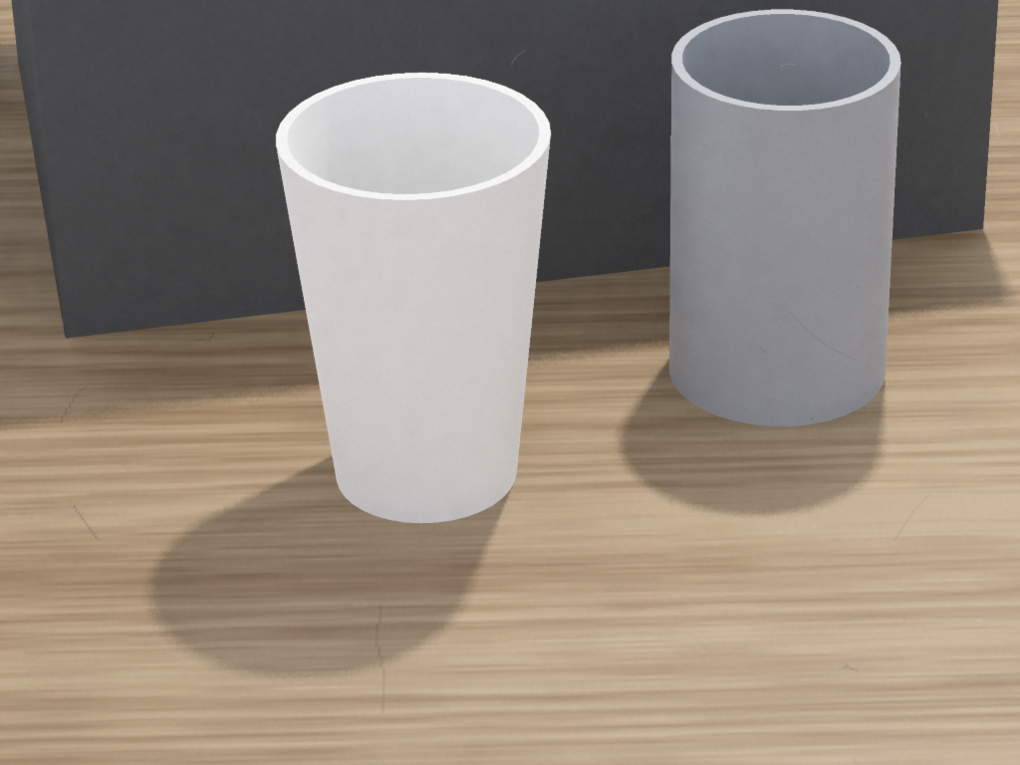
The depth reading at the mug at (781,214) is 92.2 centimeters.
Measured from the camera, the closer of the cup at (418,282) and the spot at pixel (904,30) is the cup at (418,282).
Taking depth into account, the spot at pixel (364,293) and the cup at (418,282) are 1.6 centimeters apart.
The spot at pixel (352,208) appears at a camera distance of 85.8 centimeters.
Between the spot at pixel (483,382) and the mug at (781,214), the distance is 10.1 centimeters.
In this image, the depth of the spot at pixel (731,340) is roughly 94.9 centimeters.
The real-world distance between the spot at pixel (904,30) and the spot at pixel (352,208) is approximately 23.7 centimeters.
